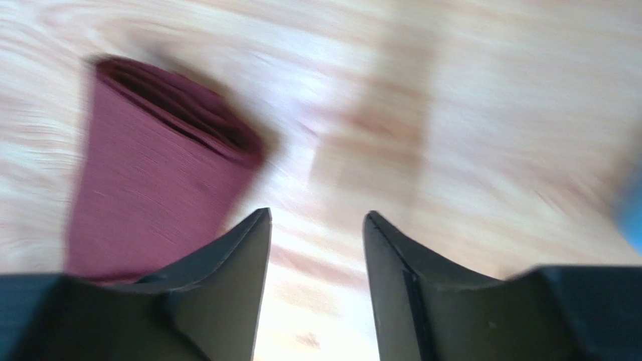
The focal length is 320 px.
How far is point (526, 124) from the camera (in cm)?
15.0
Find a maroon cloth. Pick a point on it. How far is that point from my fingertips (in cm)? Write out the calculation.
Where the fingertips would meet: at (315, 216), depth ≈ 14.9 cm
Maroon cloth: at (174, 152), depth ≈ 15.8 cm
Ahead = object depth − fingertip depth = 15.8 − 14.9 = 0.9 cm
Right of the fingertips ≈ -6.9 cm
Down from the fingertips ≈ -3.0 cm
Straight-line distance = √(ahead² + right² + down²) = √(0.9² + (-6.9)² + (-3.0)²) = 7.6 cm
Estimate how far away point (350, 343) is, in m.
0.228
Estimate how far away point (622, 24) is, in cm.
12.9
